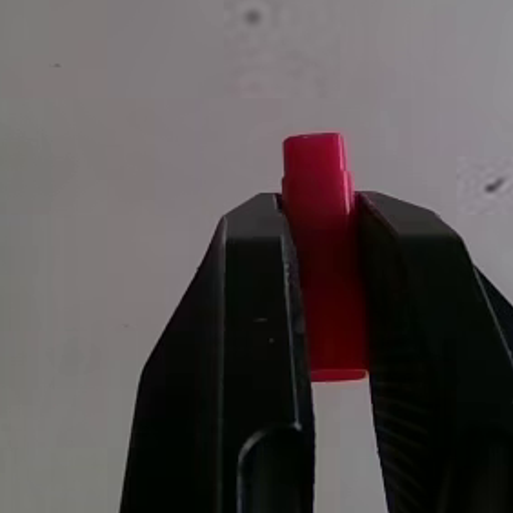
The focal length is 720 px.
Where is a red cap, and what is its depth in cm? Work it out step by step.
Pixel: (319, 184)
Edge pixels: (312, 136), (335, 380)
Apparent size = √((335 - 312)² + (380 - 136)²) = 245 px
Real size ≈ 3.3 cm
Distance = focal length · real size / apparent size = 720 · 3.3 / 245 = 9.7 cm
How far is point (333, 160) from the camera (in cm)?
9.9
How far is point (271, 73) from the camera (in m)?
0.179
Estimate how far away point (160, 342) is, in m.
0.070
